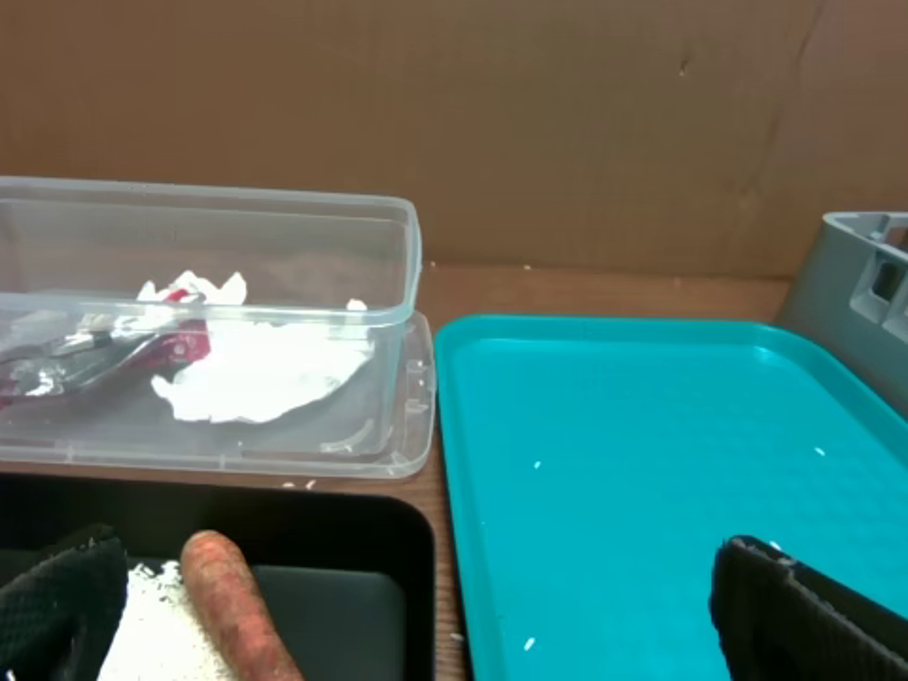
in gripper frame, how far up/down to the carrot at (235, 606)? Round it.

Down: 0.13 m

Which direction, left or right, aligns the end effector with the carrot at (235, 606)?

Left

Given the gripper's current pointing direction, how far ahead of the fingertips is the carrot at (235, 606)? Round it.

0.10 m

